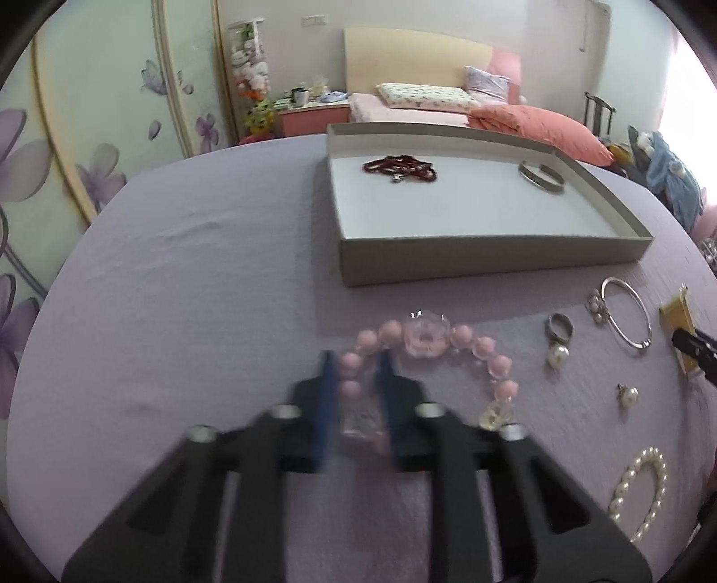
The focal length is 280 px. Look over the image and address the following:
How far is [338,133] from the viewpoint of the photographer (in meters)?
0.268

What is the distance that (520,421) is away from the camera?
10.7cm

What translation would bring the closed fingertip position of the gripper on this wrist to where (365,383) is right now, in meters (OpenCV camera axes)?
(0.004, 0.007, -0.009)

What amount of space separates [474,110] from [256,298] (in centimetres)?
163.8

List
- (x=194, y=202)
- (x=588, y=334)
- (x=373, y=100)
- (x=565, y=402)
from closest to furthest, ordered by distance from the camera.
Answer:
(x=565, y=402)
(x=588, y=334)
(x=194, y=202)
(x=373, y=100)

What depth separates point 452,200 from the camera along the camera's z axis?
0.719 feet

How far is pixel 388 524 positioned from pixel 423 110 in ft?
6.134

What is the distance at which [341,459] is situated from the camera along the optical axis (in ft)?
0.333

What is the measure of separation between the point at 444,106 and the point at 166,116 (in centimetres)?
158.8

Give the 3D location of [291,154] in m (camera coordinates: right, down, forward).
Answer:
(-0.078, -0.162, 0.288)

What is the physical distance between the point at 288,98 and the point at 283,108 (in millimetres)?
232

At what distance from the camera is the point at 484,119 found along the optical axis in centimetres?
114.2

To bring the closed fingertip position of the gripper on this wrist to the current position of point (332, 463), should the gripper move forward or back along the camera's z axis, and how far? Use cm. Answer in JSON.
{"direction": "back", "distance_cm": 3.0}

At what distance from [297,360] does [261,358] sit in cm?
1.9

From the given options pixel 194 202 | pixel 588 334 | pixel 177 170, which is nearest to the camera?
pixel 588 334

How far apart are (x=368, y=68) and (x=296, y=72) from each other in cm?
52.1

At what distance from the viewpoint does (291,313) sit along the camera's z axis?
0.150 m

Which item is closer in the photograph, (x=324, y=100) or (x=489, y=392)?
(x=489, y=392)

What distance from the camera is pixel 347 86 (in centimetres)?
159.6

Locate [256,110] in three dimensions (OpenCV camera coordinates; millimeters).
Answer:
(-699, -1265, 1516)

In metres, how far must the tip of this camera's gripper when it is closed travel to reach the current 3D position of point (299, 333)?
0.035

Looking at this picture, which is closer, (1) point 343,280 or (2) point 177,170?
(1) point 343,280

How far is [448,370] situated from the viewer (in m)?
0.127

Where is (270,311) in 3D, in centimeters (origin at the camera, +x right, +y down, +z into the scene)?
(-4.9, 1.1, 15.0)

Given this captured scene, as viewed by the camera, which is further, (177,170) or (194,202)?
(177,170)

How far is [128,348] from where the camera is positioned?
0.131 meters

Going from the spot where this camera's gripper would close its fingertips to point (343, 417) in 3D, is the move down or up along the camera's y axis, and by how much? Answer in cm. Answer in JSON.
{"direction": "down", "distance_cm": 2.0}
